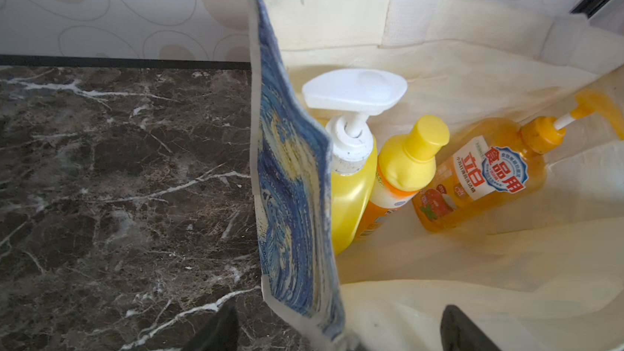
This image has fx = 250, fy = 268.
**Question:** Not the length, the width: how wide is the yellow cap near (427, 138)?
**Answer:** 1.0 inches

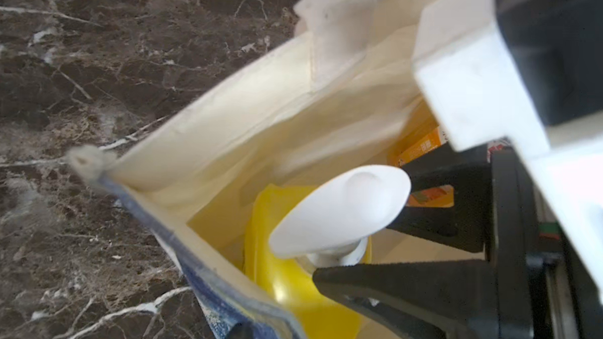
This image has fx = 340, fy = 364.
**Question:** Not the length, the width: how wide is the white pump?
(a) 1.1 inches
(b) 1.6 inches
**Answer:** (a) 1.1 inches

